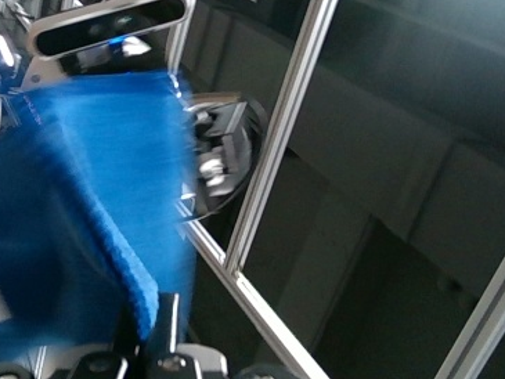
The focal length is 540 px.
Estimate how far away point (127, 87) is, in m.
0.17
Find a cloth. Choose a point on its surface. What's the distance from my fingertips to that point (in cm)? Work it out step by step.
Where the fingertips would meet: pixel (149, 344), depth: about 16.4 cm
Cloth: pixel (69, 204), depth: about 14.2 cm
Ahead = object depth - fingertip depth = 14.2 - 16.4 = -2.2 cm
Right of the fingertips: about -2.0 cm
Down from the fingertips: about -4.6 cm
Straight-line distance = sqrt(ahead^2 + right^2 + down^2) = sqrt((-2.2)^2 + (-2.0)^2 + (-4.6)^2) = 5.5 cm
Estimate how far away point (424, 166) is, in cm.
262.8
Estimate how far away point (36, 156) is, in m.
0.15
